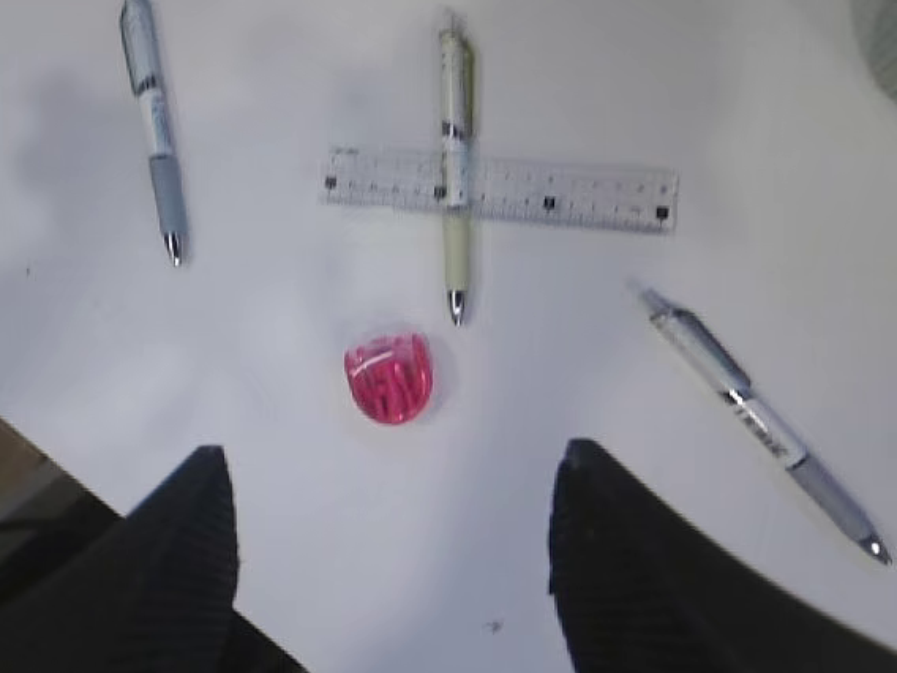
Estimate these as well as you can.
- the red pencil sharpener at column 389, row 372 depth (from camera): 0.35 meters.
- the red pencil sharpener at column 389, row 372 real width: 0.04 meters.
